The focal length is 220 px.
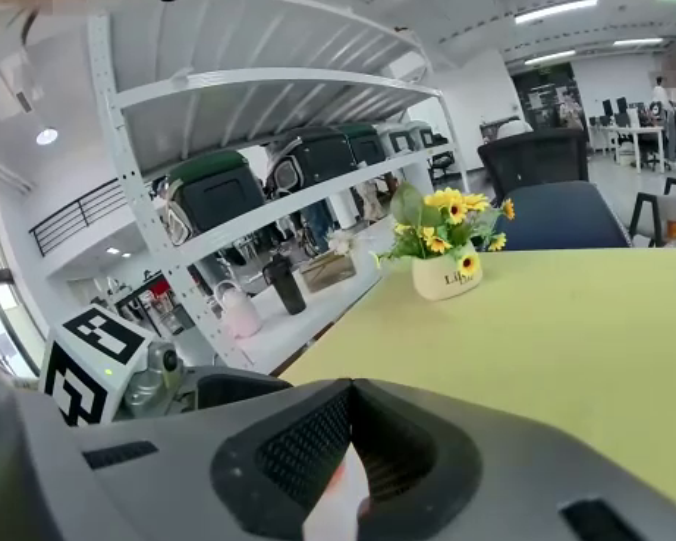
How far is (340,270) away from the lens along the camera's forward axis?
864 millimetres

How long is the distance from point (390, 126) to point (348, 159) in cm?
57.1

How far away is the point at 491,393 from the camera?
0.599 feet

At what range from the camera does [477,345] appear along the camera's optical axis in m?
0.245

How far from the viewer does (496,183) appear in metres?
0.917

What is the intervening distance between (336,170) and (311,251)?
215.9cm

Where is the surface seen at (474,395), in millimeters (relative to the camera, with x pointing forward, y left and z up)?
(191, -142, -132)

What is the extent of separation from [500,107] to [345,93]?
467.9 cm

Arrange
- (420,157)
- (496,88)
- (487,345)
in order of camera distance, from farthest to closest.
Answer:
(496,88), (420,157), (487,345)

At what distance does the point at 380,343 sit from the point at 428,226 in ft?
0.630

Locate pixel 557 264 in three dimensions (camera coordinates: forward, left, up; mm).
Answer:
(285, -381, 11)

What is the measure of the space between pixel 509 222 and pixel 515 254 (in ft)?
0.751

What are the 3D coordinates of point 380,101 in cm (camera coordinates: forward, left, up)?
(120.5, -25.8, 108.0)

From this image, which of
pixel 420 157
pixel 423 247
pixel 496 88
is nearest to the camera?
pixel 423 247

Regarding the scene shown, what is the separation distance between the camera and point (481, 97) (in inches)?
131.79

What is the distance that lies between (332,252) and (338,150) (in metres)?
0.417

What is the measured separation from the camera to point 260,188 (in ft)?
2.368

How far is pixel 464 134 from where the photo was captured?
12.979 feet

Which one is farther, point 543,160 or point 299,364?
point 543,160

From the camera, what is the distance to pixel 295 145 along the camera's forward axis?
0.744 metres

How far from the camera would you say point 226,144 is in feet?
3.249

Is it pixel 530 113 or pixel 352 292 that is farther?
pixel 530 113
